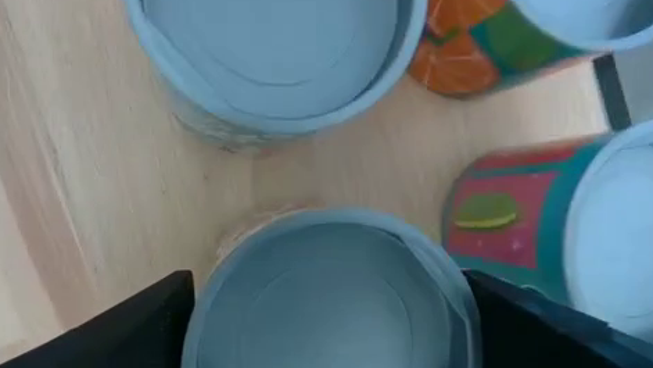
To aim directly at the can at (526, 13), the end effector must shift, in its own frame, up.
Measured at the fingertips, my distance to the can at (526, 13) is 79 mm.
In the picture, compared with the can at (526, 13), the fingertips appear lower.
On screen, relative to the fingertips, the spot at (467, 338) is lower.
